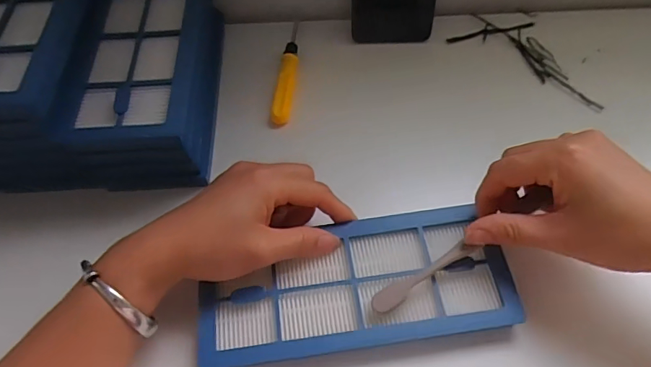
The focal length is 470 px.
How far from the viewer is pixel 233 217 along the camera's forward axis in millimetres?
288

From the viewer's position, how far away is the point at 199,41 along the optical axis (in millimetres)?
381

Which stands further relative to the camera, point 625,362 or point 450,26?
point 450,26

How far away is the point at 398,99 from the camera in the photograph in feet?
1.476

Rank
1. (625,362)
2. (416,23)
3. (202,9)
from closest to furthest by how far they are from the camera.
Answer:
1. (625,362)
2. (202,9)
3. (416,23)

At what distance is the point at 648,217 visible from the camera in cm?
24.7

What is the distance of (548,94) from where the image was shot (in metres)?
0.418

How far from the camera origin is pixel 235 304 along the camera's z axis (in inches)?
12.24

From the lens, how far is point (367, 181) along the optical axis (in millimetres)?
427

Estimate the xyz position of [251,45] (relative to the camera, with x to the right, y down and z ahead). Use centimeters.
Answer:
(-7.2, -13.3, 45.3)

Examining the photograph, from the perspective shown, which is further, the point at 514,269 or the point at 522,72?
the point at 522,72

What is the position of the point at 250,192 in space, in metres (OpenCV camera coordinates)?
(-0.048, 0.006, 0.296)

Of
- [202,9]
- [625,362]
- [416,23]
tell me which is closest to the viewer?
[625,362]

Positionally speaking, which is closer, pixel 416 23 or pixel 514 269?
pixel 514 269

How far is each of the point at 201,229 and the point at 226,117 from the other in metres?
0.163

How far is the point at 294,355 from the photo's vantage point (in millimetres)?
298

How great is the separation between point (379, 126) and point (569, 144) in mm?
197

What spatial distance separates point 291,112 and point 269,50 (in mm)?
73

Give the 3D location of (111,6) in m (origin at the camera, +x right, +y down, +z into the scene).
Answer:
(-0.179, -0.148, 0.391)

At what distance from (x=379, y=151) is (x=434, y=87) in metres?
0.084

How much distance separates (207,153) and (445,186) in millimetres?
214

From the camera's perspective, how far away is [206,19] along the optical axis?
1.322ft

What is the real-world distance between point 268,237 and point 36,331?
0.143 meters
